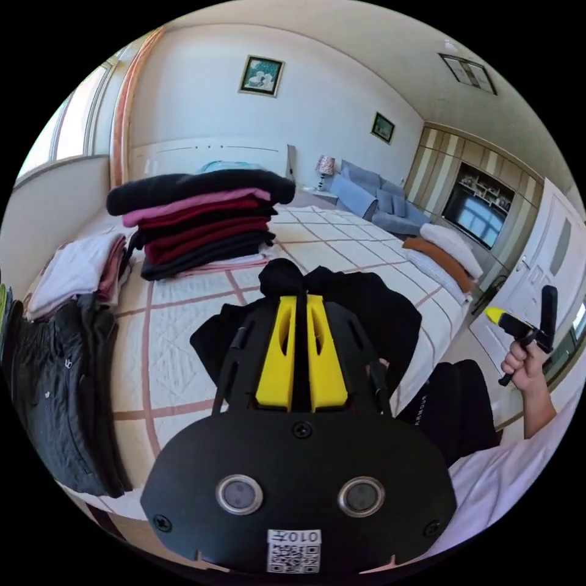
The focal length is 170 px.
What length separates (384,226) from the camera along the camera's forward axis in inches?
73.79

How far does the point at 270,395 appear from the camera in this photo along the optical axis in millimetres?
62

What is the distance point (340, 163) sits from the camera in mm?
1915

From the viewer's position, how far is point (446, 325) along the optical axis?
14.35 inches

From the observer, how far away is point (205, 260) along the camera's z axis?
0.313 meters

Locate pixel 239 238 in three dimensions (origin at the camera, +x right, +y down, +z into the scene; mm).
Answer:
(-112, -122, 324)

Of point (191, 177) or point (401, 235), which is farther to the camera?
point (401, 235)

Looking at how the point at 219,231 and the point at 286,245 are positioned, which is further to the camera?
the point at 286,245

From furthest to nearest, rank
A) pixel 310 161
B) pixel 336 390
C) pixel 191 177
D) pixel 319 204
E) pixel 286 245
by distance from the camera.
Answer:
1. pixel 310 161
2. pixel 319 204
3. pixel 286 245
4. pixel 191 177
5. pixel 336 390

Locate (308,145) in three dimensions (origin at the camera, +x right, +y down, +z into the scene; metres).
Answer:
(0.169, -1.920, 1.632)

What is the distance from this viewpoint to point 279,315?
0.337ft

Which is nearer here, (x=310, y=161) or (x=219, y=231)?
(x=219, y=231)

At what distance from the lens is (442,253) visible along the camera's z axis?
1.567 ft

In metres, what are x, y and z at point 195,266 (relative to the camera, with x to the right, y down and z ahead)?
(-0.200, -0.065, 0.308)

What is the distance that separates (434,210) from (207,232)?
12.926 feet

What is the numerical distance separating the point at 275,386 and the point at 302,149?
2.460 m

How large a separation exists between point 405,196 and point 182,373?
13.894 feet

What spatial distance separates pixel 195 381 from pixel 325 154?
263.7 centimetres

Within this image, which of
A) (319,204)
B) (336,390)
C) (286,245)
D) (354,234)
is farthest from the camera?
(319,204)

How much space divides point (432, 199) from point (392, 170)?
3.263 ft

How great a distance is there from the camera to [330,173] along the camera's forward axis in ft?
5.985

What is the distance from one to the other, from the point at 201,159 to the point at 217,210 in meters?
1.832

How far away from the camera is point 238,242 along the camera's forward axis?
1.081 ft
